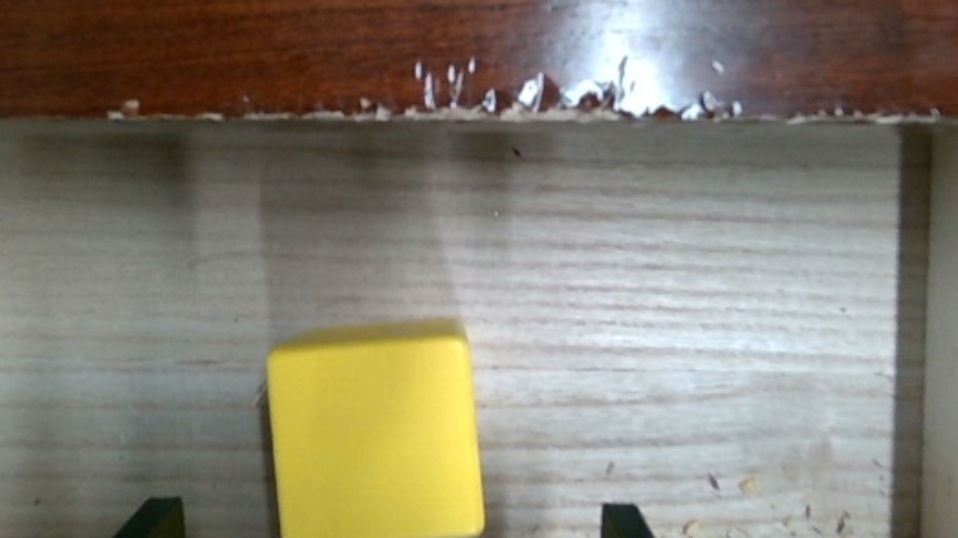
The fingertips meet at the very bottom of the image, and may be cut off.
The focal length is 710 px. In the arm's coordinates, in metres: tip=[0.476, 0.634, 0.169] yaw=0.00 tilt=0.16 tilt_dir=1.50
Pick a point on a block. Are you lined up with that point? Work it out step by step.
Block: at (378, 441)
Going straight down, the gripper lands at: (400, 513)
Gap right in the image ≈ -0.005 m
Gap up in the image ≈ 0.017 m
Image right, in the arm's axes = (cos(yaw), sin(yaw)) = (cos(0.00), sin(0.00)) = (1.000, 0.000)
Image up, in the arm's axes = (-sin(yaw), cos(yaw)) = (0.000, 1.000)
Move = gap right × image right + gap up × image up = -0.005 × (1.000, 0.000) + 0.017 × (0.000, 1.000) = (-0.005, 0.017) m
New position = tip + move = (0.476, 0.634) + (-0.005, 0.017) = (0.471, 0.651) m
Length of the move = √((-0.005)² + 0.017²) = 0.018 m
Lined up (within 0.02 m)? 0.018 < 0.02, so yes
